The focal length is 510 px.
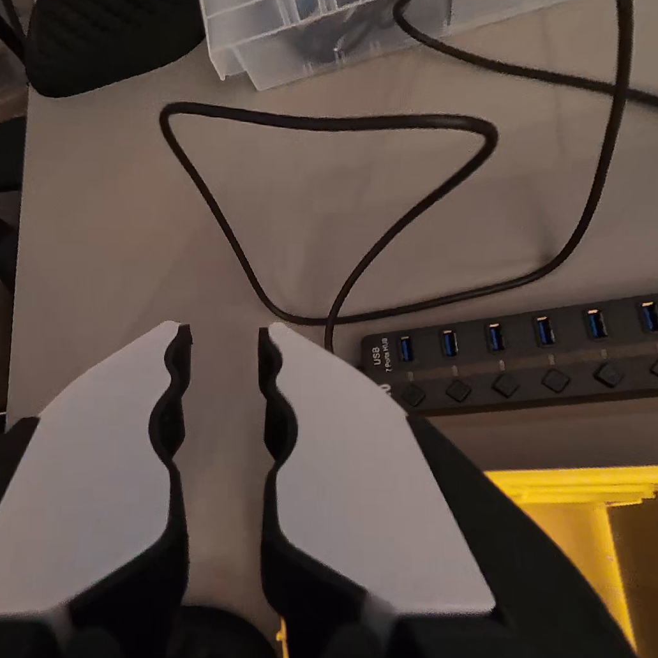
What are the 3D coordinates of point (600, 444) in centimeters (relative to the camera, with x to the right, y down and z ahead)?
(13.0, 5.9, 28.5)

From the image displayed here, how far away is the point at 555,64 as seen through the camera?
0.353 meters

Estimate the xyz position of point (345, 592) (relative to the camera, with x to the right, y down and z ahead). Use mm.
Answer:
(1, 34, 65)

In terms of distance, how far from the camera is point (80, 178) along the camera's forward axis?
0.400m

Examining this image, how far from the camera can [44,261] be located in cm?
38.2

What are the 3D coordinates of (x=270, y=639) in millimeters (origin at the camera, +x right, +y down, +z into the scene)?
(-34, 174, 276)

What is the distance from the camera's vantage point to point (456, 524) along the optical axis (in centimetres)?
7.8

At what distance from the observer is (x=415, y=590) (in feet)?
0.221

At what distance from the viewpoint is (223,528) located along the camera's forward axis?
11.71 inches

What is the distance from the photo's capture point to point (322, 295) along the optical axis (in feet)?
1.094

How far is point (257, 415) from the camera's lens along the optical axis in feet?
1.036

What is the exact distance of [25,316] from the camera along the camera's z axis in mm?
370
